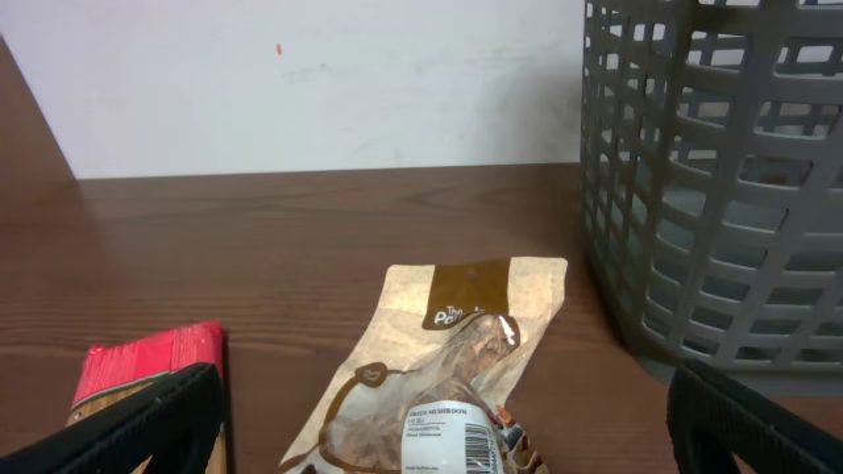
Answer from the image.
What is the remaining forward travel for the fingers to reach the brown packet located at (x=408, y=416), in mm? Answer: The forward distance from the fingertips along the approach axis to the brown packet located at (x=408, y=416) is 89 mm.
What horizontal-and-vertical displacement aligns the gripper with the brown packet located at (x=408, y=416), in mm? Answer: To line the gripper up with the brown packet located at (x=408, y=416), it should move 8 mm left and 111 mm down.
